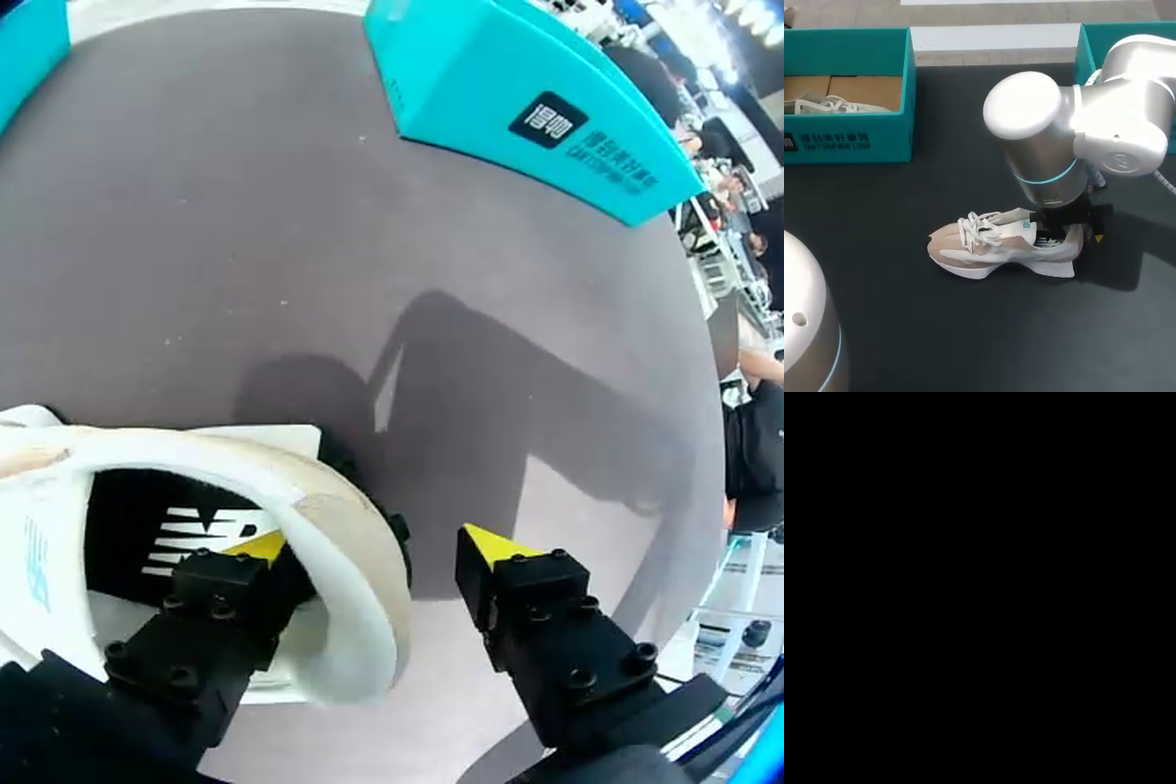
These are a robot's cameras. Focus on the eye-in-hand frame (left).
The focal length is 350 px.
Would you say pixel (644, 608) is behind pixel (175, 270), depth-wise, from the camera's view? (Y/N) Y
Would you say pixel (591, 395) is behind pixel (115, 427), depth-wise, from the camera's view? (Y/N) Y
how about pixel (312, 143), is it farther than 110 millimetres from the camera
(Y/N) Y
